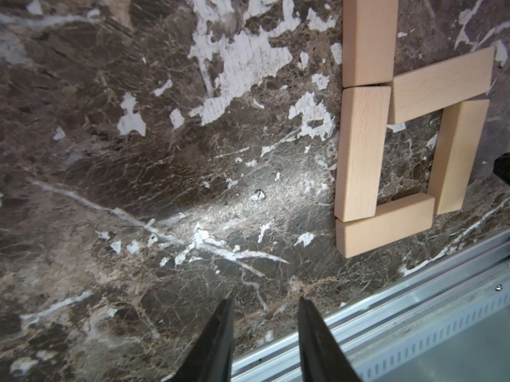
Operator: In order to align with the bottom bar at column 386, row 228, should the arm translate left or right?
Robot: right
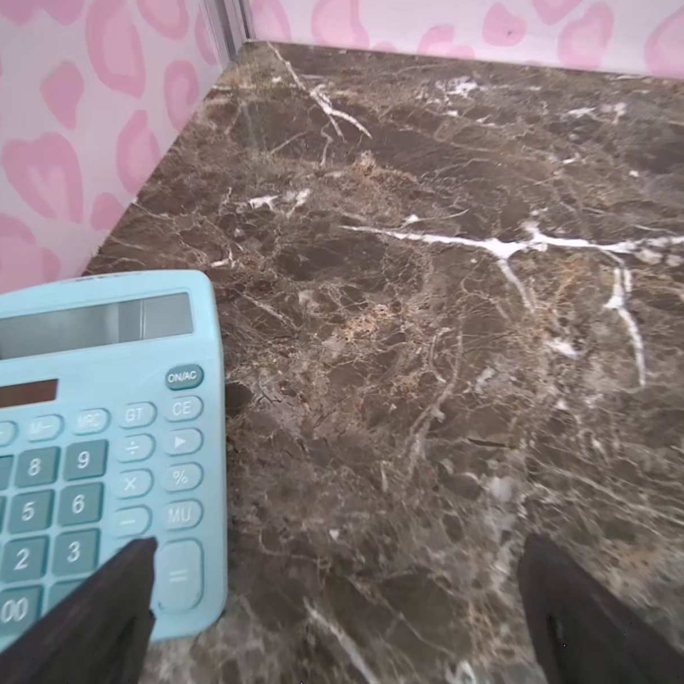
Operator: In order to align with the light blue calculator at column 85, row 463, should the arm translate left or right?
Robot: left
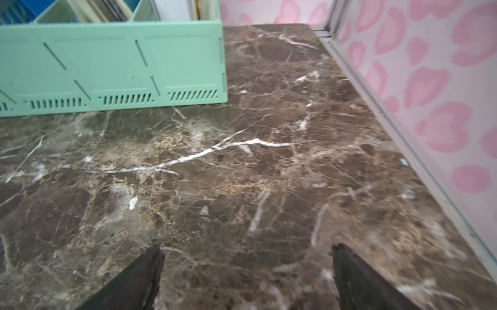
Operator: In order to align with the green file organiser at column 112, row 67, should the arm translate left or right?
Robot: left
